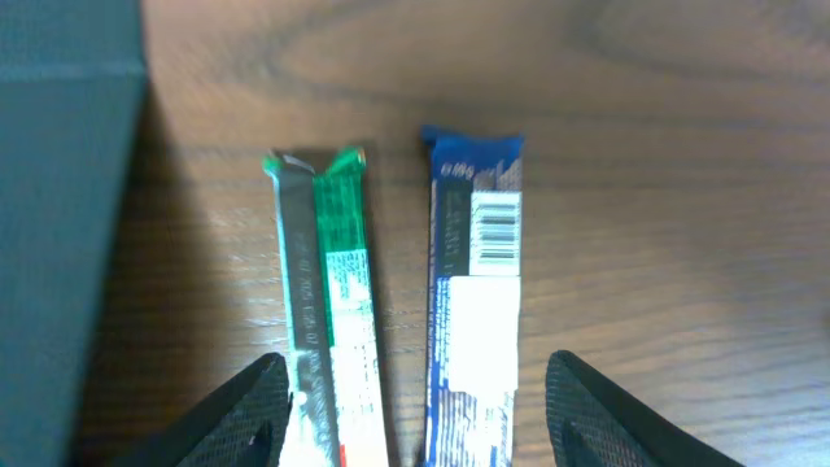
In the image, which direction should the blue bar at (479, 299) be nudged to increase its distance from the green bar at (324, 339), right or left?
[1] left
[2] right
2
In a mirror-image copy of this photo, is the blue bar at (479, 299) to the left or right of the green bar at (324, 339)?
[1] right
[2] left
2
